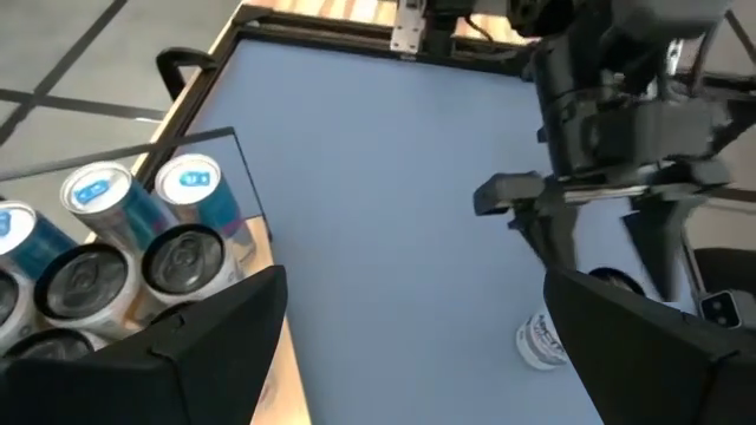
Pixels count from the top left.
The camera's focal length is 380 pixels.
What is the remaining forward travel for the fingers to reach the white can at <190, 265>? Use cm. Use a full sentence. The axial distance from the jaws to the white can at <190, 265> is 13.1 centimeters.
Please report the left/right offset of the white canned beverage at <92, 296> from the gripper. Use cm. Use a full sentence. Laterally, the white canned beverage at <92, 296> lies away from the gripper tips by 19.1 centimeters left.
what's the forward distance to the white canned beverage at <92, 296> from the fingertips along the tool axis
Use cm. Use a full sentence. The forward distance from the fingertips along the gripper's axis to the white canned beverage at <92, 296> is 10.8 centimeters.
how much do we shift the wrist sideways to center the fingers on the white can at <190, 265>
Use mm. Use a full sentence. In the left-right direction, the white can at <190, 265> is displaced from the claw by 138 millimeters left.
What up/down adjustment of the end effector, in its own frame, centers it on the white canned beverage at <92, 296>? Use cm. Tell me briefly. It's 7.3 centimeters down.
